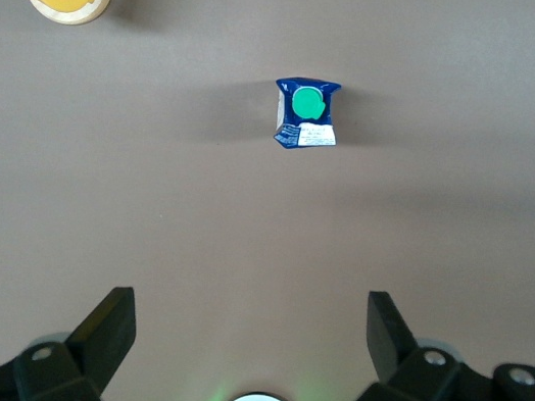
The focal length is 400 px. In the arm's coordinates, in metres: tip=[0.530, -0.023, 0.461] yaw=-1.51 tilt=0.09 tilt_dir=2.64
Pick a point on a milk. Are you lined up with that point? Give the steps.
Milk: at (306, 113)
Going straight down, the gripper lands at: (284, 155)
Offset right in the picture ≈ 0.031 m
Offset up in the picture ≈ 0.071 m
Picture right, in the arm's axes = (cos(yaw), sin(yaw)) = (cos(-1.51), sin(-1.51)) = (0.061, -0.998)
Picture up, in the arm's axes = (-sin(yaw), cos(yaw)) = (0.998, 0.061)
Move = offset right × picture right + offset up × picture up = 0.031 × (0.061, -0.998) + 0.071 × (0.998, 0.061) = (0.073, -0.027) m
New position = tip + move = (0.530, -0.023) + (0.073, -0.027) = (0.603, -0.050) m
Length of the move = √(0.073² + (-0.027)²) = 0.078 m
Lined up (within 0.02 m)? 0.078 ≥ 0.02, so no
